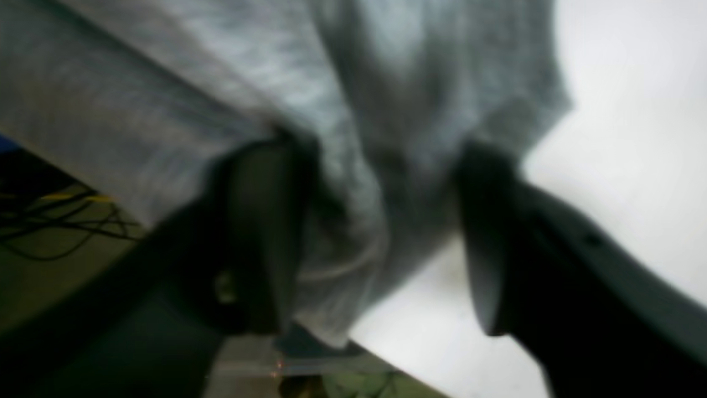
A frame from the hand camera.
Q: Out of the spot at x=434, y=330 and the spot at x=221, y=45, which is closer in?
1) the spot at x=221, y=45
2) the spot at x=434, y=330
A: 1) the spot at x=221, y=45
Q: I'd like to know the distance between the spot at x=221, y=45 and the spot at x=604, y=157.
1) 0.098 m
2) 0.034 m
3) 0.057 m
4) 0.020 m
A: 1) 0.098 m
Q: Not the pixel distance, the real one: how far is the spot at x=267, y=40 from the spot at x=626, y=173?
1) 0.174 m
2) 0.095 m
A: 2) 0.095 m
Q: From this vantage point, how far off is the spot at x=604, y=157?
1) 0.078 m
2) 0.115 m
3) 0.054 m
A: 2) 0.115 m
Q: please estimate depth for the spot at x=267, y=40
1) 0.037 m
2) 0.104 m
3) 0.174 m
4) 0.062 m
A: 2) 0.104 m
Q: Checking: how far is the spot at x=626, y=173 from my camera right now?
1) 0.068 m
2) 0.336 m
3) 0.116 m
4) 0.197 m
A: 3) 0.116 m
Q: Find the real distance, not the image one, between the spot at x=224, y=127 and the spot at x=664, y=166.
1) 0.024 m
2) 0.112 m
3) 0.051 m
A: 2) 0.112 m
